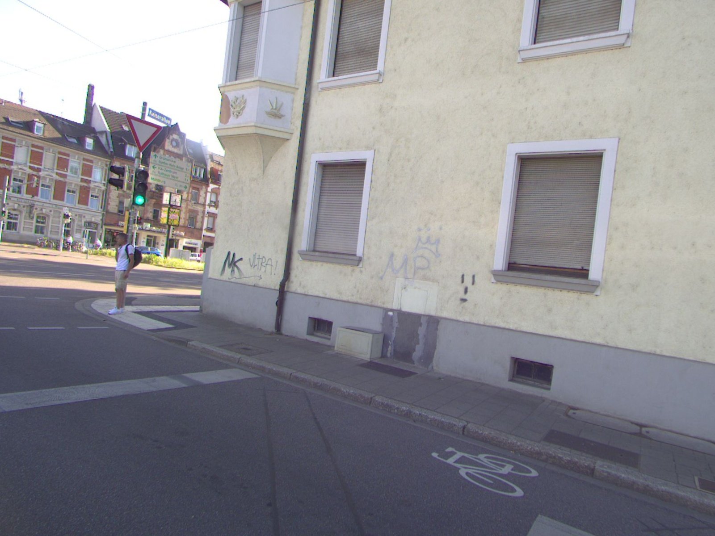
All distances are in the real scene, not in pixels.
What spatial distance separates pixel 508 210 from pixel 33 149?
58927mm

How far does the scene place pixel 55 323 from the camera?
26.6ft

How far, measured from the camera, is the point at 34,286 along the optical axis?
1296 centimetres

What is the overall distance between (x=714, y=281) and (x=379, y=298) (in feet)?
16.0

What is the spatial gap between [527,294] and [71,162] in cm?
6078

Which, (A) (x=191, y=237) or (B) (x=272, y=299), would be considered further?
(A) (x=191, y=237)

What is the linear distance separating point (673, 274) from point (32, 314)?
10.7m

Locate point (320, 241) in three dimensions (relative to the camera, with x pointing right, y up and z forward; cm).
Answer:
(-73, 50, 897)

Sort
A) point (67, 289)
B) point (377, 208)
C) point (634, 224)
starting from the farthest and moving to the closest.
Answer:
point (67, 289) → point (377, 208) → point (634, 224)

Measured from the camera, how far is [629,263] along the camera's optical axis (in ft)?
18.6

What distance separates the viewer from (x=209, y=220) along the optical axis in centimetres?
6943

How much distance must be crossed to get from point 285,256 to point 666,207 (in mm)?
6713

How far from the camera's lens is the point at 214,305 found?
10359 millimetres

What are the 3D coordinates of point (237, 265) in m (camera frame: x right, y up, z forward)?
(-2.68, 0.06, 10.10)

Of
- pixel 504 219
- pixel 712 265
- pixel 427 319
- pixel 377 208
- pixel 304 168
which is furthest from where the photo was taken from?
pixel 304 168

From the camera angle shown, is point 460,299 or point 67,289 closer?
point 460,299

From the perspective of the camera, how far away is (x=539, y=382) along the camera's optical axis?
341 inches

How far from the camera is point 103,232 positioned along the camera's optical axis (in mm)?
57038

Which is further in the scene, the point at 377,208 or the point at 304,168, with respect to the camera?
the point at 304,168

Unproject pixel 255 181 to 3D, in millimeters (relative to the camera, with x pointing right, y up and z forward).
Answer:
(-2237, 1845, 9996)

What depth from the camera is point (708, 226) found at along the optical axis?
521cm

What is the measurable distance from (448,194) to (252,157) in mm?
4765

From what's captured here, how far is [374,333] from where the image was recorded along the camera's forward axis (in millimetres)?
7535
